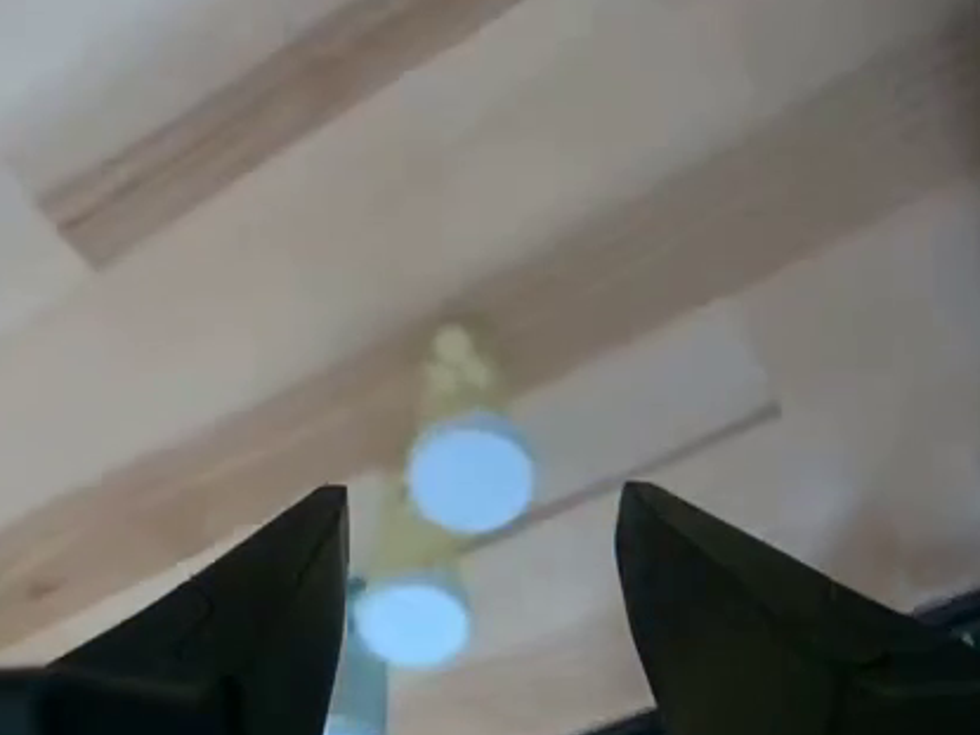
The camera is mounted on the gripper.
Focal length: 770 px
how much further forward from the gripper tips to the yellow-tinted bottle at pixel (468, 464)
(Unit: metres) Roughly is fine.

0.05

